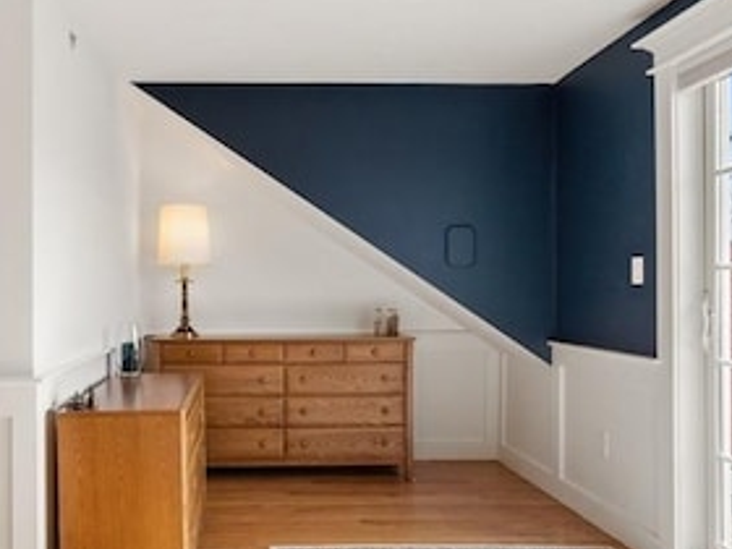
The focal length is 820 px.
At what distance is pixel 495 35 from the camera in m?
3.85

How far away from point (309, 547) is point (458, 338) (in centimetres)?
217

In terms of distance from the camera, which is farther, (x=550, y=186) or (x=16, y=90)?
(x=550, y=186)

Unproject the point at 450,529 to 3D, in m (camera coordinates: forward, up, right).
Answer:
(3.91, -1.19, 0.38)

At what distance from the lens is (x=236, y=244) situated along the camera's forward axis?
17.2 ft

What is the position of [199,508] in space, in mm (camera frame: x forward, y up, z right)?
(3707, -1080, -774)

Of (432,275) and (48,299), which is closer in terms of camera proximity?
(48,299)

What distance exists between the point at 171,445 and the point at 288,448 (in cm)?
202

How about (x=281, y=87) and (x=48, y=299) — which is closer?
(x=48, y=299)

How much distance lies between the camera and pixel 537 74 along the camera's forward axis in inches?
182

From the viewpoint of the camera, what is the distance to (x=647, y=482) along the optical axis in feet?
11.9

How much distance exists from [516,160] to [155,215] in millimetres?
2222

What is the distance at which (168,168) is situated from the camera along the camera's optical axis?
519cm

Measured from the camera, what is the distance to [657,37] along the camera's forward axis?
3.46m

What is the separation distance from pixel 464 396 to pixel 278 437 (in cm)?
130

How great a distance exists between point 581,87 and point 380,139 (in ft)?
3.53

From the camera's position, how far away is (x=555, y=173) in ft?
15.9

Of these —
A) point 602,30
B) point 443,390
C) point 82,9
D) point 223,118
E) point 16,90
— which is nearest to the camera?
point 16,90

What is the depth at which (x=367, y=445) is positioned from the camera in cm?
484

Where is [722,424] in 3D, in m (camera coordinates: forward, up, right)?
(3.33, -0.57, 1.32)

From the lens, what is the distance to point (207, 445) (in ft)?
15.4

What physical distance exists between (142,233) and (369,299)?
152cm

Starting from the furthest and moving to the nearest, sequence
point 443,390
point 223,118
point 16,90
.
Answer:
point 443,390 > point 223,118 > point 16,90
